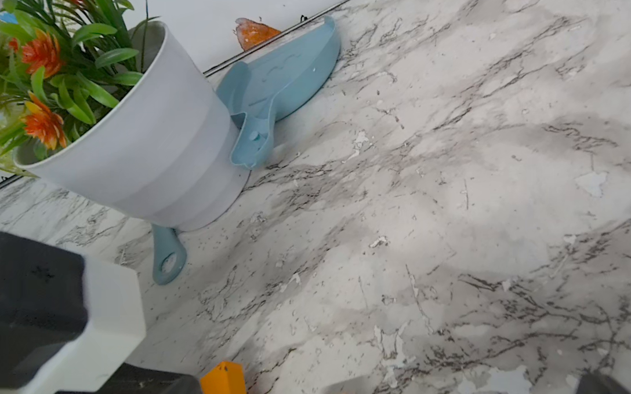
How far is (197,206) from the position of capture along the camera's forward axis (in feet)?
1.056

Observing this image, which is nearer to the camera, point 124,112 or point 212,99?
point 124,112

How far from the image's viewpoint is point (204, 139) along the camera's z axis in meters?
0.301

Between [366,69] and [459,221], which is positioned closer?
[459,221]

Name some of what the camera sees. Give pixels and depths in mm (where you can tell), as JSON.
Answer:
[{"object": "blue scoop", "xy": [286, 76]}, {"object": "teal brush handle", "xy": [167, 256], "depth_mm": 352}]

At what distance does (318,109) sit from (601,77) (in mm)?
223

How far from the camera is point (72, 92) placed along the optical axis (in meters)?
0.268

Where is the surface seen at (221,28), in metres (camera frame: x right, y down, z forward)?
(-0.114, -0.202, 0.516)

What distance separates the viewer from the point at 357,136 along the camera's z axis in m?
0.307

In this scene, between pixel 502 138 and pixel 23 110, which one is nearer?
pixel 502 138

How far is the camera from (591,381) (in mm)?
86

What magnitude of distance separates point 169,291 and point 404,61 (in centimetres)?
25.8

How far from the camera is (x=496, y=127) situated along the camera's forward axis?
0.240 m

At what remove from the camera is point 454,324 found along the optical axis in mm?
193

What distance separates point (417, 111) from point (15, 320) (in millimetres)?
246

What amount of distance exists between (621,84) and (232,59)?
45.2 cm

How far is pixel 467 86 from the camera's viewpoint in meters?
0.272

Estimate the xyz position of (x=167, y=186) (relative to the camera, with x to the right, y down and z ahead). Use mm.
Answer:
(-100, -8, 297)
